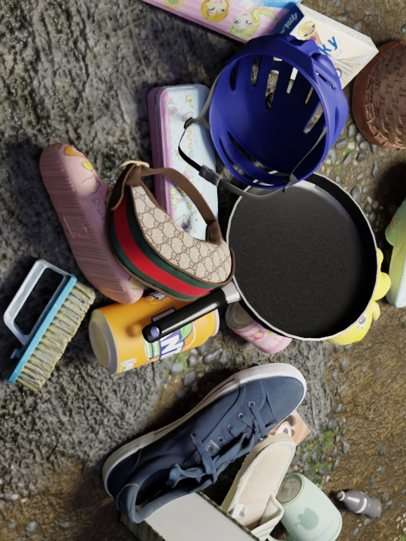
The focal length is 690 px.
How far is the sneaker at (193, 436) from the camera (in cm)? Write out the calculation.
Edges: (114, 500), (304, 378)
Real size across the view ≈ 28.8 cm
Size in pixels = √((304 - 114)² + (500 - 378)²) = 226 px
Distance = focal length × real size / size in pixels = 690 × 28.8 / 226 = 87.9 cm
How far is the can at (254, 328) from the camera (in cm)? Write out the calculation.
Edges: (226, 308), (284, 349)
Real size across the view ≈ 9.5 cm
Size in pixels = √((284 - 226)² + (349 - 308)²) = 71 px
Distance = focal length × real size / size in pixels = 690 × 9.5 / 71 = 92.3 cm
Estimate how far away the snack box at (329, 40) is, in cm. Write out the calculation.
Edges: (289, 10), (363, 68)
Real size across the view ≈ 11.5 cm
Size in pixels = √((363 - 289)² + (68 - 10)²) = 94 px
Distance = focal length × real size / size in pixels = 690 × 11.5 / 94 = 84.4 cm
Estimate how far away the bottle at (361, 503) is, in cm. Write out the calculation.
Edges: (335, 494), (381, 511)
Real size across the view ≈ 8.5 cm
Size in pixels = √((381 - 335)² + (511 - 494)²) = 49 px
Distance = focal length × real size / size in pixels = 690 × 8.5 / 49 = 119.7 cm
